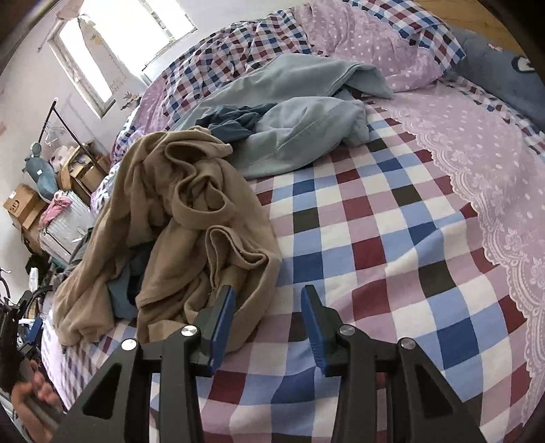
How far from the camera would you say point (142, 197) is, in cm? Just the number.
17.7
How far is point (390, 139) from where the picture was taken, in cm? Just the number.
20.9
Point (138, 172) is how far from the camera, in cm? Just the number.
16.9
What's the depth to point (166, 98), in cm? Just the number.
56.4
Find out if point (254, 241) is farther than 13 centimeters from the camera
Yep.
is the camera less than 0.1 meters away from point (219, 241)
Nope.
